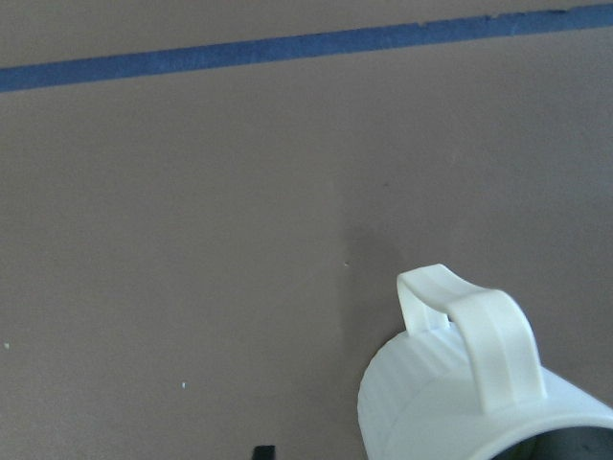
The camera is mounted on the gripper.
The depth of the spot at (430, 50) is 0.20m.
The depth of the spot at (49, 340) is 0.20m.
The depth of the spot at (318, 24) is 0.19m.
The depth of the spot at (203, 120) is 0.19m.
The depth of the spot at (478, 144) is 0.20m.
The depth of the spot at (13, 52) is 0.19m.
